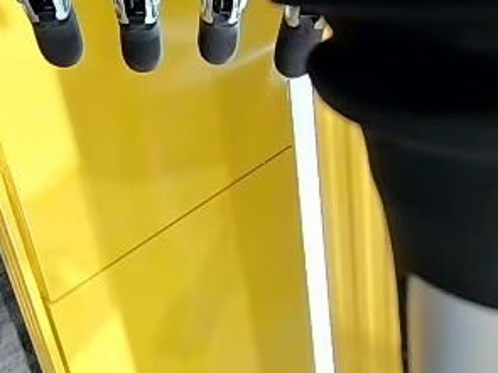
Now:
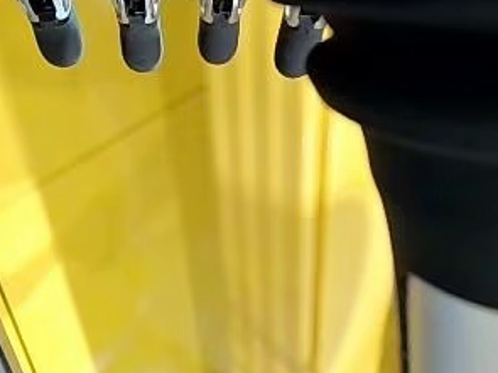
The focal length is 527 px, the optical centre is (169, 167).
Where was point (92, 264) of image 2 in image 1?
[162, 348]
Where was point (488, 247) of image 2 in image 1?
on the gripper
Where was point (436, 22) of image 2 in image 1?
on the gripper
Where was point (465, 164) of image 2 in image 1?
on the gripper
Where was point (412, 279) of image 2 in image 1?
on the gripper
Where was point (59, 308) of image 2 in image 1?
out of view
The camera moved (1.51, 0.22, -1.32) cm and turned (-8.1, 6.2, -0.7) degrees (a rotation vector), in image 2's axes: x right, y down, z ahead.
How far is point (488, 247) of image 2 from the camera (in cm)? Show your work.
Match in image 1: it moves with the camera, so can't triangulate
Depth by eye: about 5.7 cm
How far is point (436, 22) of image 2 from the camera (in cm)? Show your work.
Match in image 1: it moves with the camera, so can't triangulate
Depth by eye: about 5.2 cm
